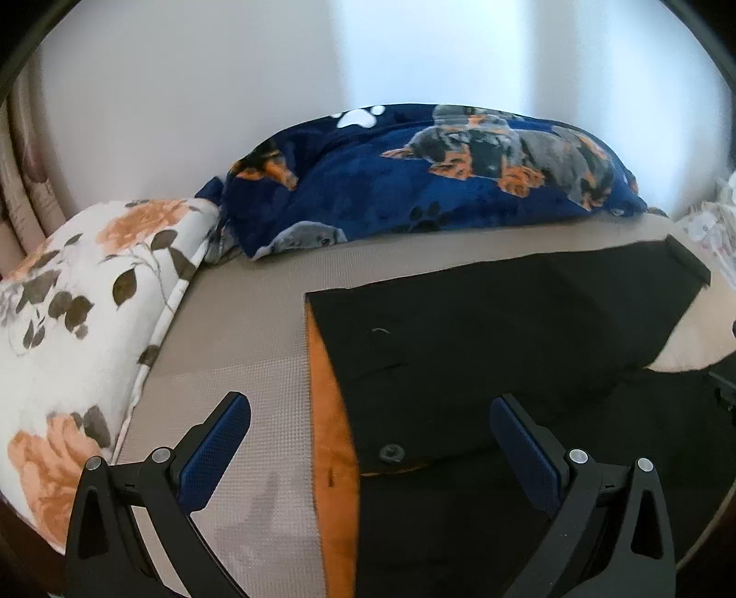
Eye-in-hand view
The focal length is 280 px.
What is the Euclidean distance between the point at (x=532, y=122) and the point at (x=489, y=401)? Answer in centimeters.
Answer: about 50.3 cm
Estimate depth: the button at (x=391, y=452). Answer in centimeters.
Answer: about 17.4 cm
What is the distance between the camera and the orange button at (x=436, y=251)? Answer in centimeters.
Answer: orange button not visible
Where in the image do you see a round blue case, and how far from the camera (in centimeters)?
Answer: round blue case not found
